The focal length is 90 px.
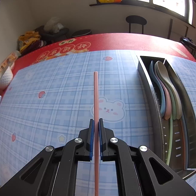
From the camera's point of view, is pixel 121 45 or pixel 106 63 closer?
pixel 106 63

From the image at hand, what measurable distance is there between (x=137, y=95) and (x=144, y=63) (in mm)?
93

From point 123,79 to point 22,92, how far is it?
0.337 meters

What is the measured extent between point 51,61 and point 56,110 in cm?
24.0

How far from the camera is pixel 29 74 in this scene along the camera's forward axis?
312 millimetres

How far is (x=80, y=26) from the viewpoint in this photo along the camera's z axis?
88.2 centimetres

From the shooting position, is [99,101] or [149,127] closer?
[149,127]

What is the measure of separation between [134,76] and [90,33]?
944 millimetres

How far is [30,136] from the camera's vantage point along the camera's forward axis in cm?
16.6

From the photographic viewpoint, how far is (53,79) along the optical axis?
25.7 centimetres

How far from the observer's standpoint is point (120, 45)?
31.2 cm

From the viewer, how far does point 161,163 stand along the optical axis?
0.042m

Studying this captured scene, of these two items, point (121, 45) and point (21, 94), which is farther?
point (121, 45)

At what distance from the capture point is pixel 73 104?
197 millimetres

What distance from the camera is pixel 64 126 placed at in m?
0.173

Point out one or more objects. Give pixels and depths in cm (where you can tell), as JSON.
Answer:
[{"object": "pink chopstick", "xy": [95, 96]}, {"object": "utensil tray", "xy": [147, 90], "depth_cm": 17.2}]

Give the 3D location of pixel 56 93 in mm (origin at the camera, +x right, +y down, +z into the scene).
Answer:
(-107, -12, 223)

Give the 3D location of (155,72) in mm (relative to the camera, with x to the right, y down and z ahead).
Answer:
(137, -62, 186)
